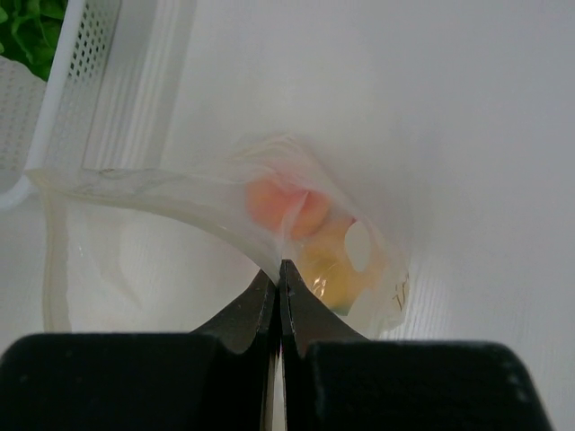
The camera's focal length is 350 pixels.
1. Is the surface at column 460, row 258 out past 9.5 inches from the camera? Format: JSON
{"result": true}
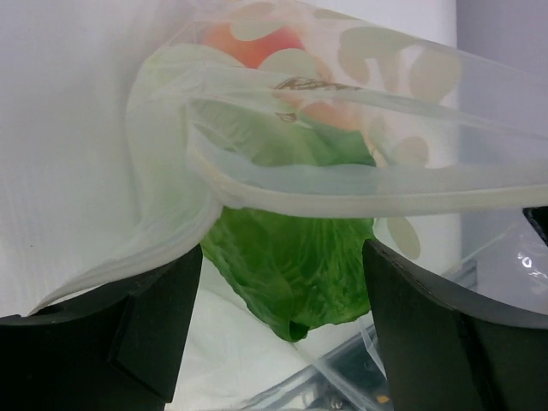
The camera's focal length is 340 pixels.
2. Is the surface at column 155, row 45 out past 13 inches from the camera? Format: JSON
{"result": false}
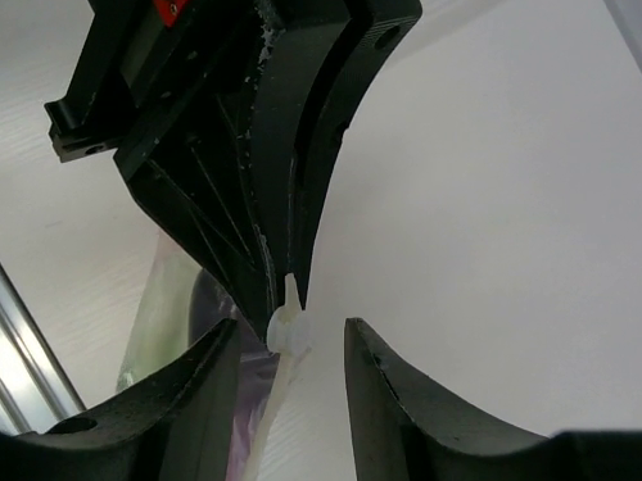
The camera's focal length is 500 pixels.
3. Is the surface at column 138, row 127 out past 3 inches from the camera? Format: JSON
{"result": true}
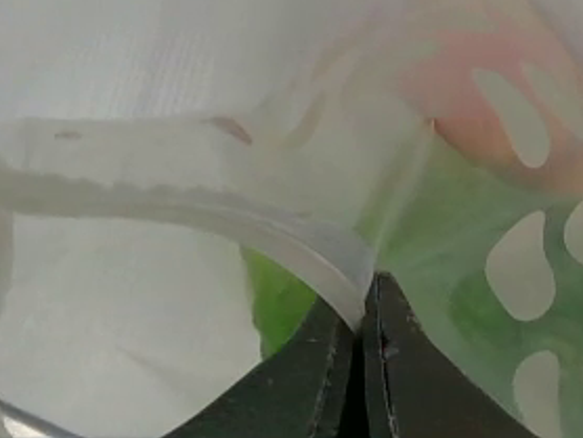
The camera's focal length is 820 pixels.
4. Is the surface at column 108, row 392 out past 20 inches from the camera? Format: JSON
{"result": false}
